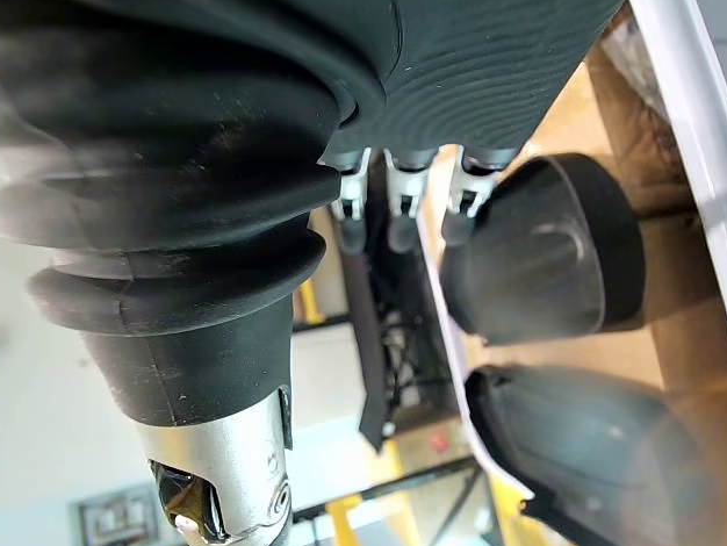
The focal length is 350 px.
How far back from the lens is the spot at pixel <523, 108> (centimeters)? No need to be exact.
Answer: 9 centimetres.
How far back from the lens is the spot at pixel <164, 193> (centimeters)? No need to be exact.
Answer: 5 centimetres.
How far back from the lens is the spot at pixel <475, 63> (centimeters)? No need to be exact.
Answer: 7 centimetres.
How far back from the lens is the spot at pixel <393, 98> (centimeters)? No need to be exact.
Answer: 8 centimetres.
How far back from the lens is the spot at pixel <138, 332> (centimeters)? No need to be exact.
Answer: 5 centimetres.
